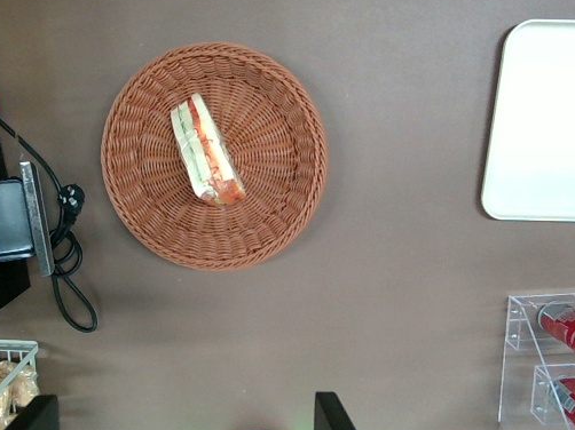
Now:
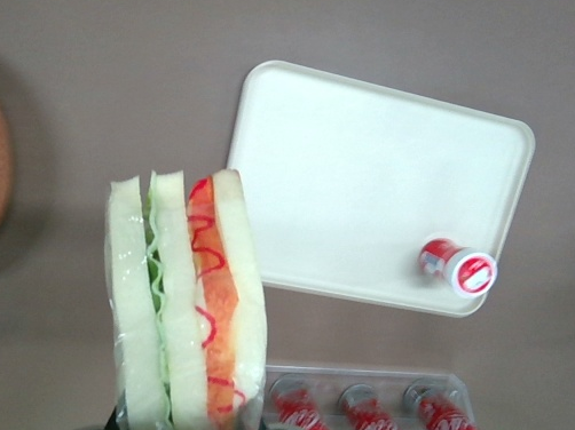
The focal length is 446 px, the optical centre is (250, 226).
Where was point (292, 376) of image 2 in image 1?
[556, 301]
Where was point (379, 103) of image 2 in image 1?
out of view
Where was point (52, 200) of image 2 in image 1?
[342, 176]
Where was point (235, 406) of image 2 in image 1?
moved
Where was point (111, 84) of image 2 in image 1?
[385, 69]
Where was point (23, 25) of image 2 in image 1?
[311, 35]
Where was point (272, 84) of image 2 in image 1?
[525, 42]
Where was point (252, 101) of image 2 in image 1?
[508, 60]
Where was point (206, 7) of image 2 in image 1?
out of view
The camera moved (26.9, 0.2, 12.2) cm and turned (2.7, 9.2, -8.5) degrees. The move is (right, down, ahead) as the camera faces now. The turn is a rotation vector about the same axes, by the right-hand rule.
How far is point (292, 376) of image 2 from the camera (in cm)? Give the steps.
In image 1: (556, 301)
Lens distortion: small
With the camera's turn undone = (556, 301) rotated by (-2.7, -9.2, 8.5) degrees = (449, 351)
Disparity in x = 449 − 292 = 157 px
Pixels from centre = 449 − 250 = 199 px
Depth = (focal length × move right − pixels from centre × move ahead) ÷ disparity = (446 × 26.9 − 199 × 12.2) ÷ 157 = (11997.4 − 2427.8) ÷ 157 = 9569.6 ÷ 157 = 61.0 cm
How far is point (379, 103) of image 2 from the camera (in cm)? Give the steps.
In image 1: out of view, so can't triangulate
Depth ≈ 53.7 cm
